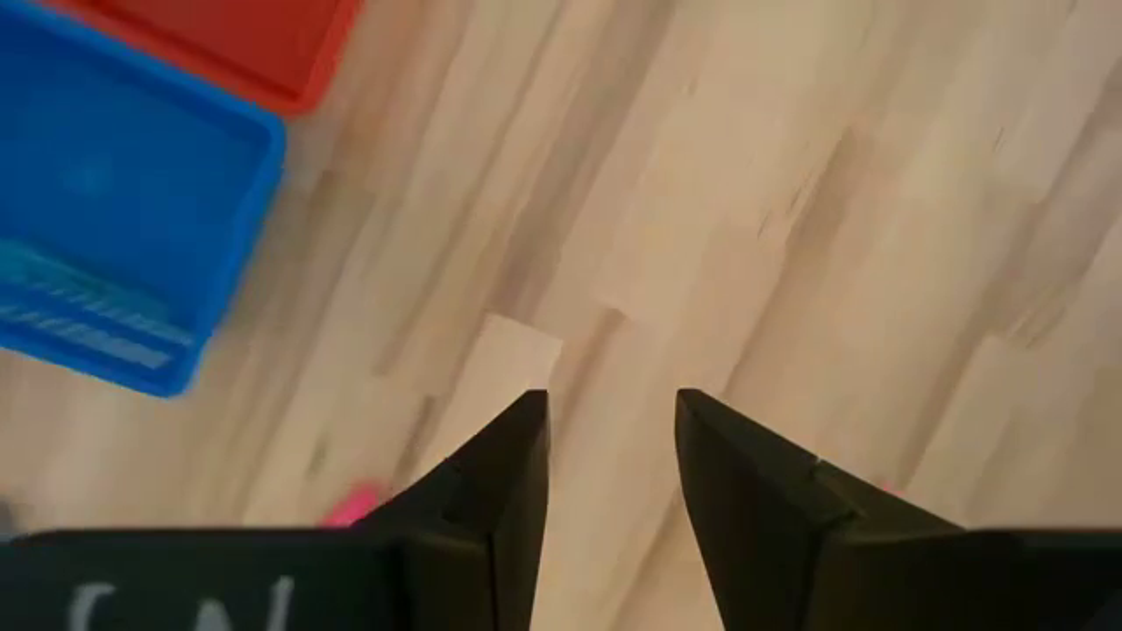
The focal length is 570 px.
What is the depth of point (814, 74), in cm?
29.3
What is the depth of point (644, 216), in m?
0.29
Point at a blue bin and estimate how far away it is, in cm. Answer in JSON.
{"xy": [104, 209], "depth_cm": 24.5}
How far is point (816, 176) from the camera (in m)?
0.30
